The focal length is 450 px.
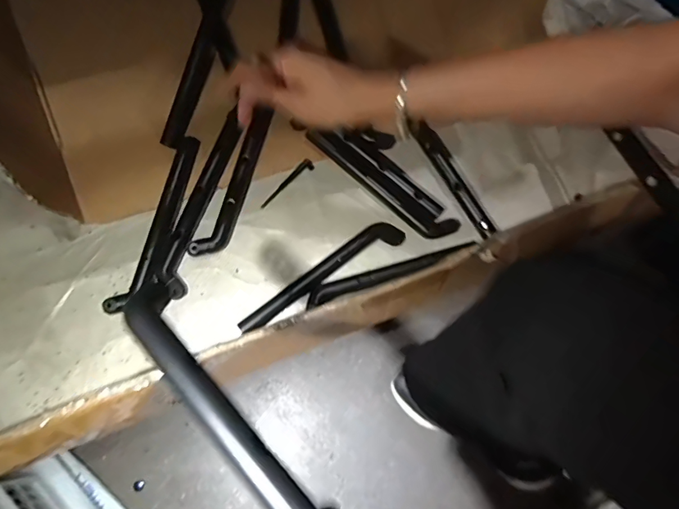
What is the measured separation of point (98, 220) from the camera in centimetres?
60.0

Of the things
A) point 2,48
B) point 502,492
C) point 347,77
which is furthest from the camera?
point 502,492

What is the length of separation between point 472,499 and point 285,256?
1.469ft

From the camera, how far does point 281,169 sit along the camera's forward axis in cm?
64.3

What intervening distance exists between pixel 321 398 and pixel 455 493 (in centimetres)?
24.0

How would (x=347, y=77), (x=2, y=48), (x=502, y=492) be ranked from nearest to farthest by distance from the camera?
(x=347, y=77) < (x=2, y=48) < (x=502, y=492)

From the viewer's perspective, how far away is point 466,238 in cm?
62.8

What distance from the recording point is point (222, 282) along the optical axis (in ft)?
1.940

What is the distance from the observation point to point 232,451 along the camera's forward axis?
0.249 m

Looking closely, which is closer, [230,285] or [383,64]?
[230,285]

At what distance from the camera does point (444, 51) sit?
65.1 centimetres

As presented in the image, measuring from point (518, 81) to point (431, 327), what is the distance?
1.575 feet

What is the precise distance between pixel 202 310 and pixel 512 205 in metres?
0.462

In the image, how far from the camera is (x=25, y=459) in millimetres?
439

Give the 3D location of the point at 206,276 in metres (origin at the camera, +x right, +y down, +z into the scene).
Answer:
(-0.177, 0.029, 0.592)

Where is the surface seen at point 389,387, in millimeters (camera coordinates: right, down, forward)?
(78, 208, 700)

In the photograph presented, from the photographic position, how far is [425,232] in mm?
621

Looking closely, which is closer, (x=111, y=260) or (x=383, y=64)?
(x=111, y=260)

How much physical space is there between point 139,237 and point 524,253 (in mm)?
479

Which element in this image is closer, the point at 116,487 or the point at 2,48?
the point at 2,48

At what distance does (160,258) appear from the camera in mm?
591

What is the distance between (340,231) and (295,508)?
41.2cm

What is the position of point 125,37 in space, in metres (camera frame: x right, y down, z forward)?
(-0.309, -0.313, 0.645)
